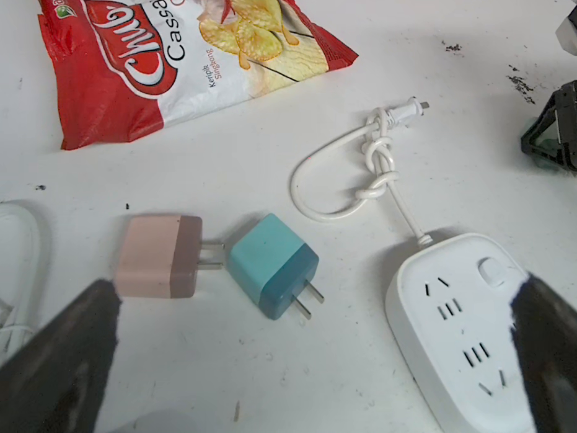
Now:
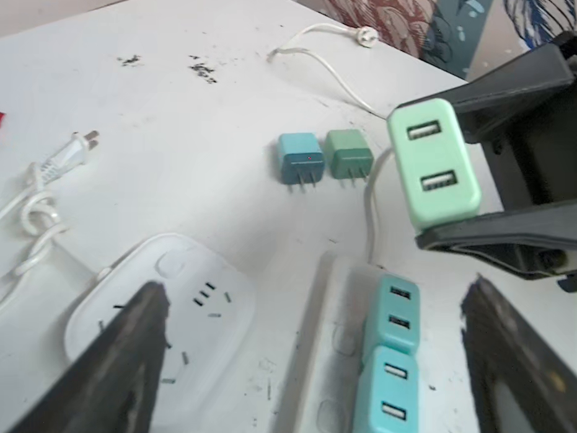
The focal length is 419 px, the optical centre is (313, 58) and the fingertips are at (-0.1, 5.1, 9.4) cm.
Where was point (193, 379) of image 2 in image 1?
[511, 405]
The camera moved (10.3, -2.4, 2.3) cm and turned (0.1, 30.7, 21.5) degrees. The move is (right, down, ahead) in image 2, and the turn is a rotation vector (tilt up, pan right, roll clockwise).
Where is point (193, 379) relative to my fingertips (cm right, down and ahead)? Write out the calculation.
Match in image 1: (511, 405)
Lens distortion: small
With the camera's turn undone = (511, 405) rotated by (-0.1, -30.7, -21.5) degrees = (372, 309)
Shift in x = 372 - 193 = 179 px
Pixels from centre = 372 - 313 = 59 px
Depth = (focal length * move right - pixels from centre * move ahead) / shift = (419 * 10.3 - 59 * 2.3) / 179 = (4315.7 - 135.7) / 179 = 4180 / 179 = 23.4 cm
Right of the camera ≈ -6.7 cm
Down from the camera ≈ 16.8 cm
From the fingertips = (right, down, depth) - fingertips = (-6.7, 16.8, 23.4) - (-0.1, 5.1, 9.4) = (-6.6, 11.7, 14.0) cm
If I closed now, would that point be between the fingertips? no
